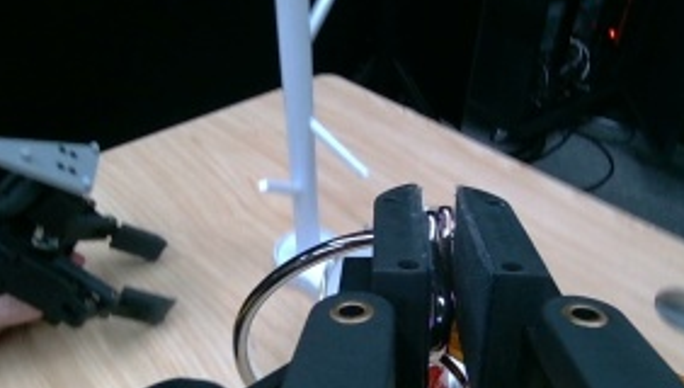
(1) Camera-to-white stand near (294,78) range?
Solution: 35cm
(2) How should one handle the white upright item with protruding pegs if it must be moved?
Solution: Grasp it firmly by its central post and keep it upright, avoiding pressure on the pegs.
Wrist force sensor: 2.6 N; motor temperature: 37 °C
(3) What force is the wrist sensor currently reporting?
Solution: 2.6 N
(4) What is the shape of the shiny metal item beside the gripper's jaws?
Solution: Curved, like a ring
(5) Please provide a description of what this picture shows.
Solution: A black gripper holds shiny metal items above a light wooden table on which a white stand with pegs is placed, while another black gripper is visible on the left.
